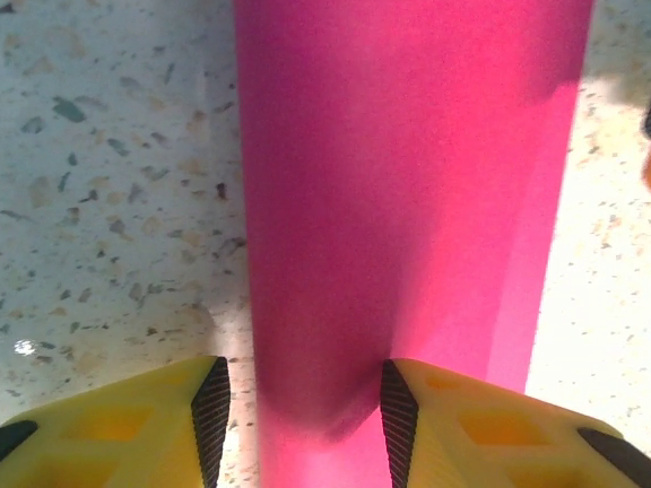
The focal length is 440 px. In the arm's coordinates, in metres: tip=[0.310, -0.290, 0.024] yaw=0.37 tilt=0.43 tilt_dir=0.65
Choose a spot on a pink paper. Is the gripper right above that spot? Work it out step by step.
Pink paper: pixel (350, 267)
Spot straight below the gripper: (300, 370)
Offset right in the image ≈ 0.010 m
Offset up in the image ≈ 0.024 m
Image right, in the arm's axes = (cos(yaw), sin(yaw)) = (cos(0.37), sin(0.37)) = (0.932, 0.362)
Image up, in the arm's axes = (-sin(yaw), cos(yaw)) = (-0.362, 0.932)
Move = offset right * image right + offset up * image up = 0.010 * (0.932, 0.362) + 0.024 * (-0.362, 0.932) = (0.001, 0.026) m
New position = tip + move = (0.310, -0.290) + (0.001, 0.026) = (0.311, -0.264) m
Length of the move = sqrt(0.001^2 + 0.026^2) = 0.026 m
Lined up (within 0.02 m)? 0.026 >= 0.02, so no
